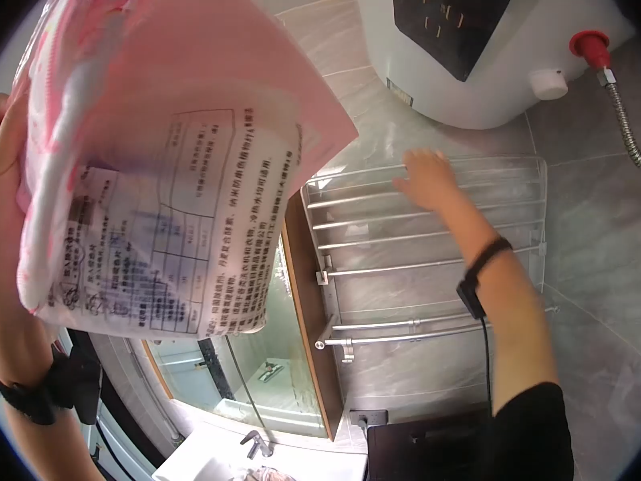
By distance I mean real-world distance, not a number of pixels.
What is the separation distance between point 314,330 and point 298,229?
8.62 inches

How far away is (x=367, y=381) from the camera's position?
613 mm

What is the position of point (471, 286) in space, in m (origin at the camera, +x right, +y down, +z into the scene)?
(0.215, 0.066, 0.299)

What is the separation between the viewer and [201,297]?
0.113m

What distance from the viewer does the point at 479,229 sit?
285mm

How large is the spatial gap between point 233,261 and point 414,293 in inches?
20.61

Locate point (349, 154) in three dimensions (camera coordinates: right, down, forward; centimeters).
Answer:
(6.7, -20.0, 54.8)

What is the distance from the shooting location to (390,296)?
56.5 centimetres

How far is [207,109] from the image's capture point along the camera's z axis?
95 mm

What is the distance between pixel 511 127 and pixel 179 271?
62.8cm

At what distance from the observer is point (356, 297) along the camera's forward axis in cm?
58.3

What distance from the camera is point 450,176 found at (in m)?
0.352

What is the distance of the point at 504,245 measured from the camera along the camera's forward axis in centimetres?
27.3

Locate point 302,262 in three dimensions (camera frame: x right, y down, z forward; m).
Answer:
(-0.036, 0.044, 0.496)

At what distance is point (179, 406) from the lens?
0.948 m

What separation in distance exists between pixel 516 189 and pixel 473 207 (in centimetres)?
26.9
